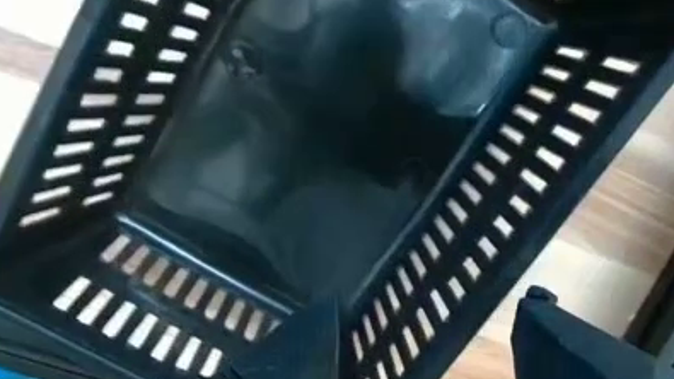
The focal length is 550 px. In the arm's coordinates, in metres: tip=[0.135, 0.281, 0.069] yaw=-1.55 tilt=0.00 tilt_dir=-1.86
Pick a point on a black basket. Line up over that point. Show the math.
Black basket: at (331, 152)
Spot straight below the gripper: (407, 191)
Offset right in the image: about -0.025 m
Offset up in the image: about 0.014 m
Image right, in the arm's axes = (cos(yaw), sin(yaw)) = (cos(-1.55), sin(-1.55)) = (0.021, -1.000)
Image up, in the arm's axes = (-sin(yaw), cos(yaw)) = (1.000, 0.021)
Move = offset right * image right + offset up * image up = -0.025 * (0.021, -1.000) + 0.014 * (1.000, 0.021) = (0.013, 0.025) m
New position = tip + move = (0.135, 0.281) + (0.013, 0.025) = (0.148, 0.306) m
Distance to move = sqrt(0.013^2 + 0.025^2) = 0.028 m
Already lined up (within 0.02 m)? 0.028 >= 0.02, so no
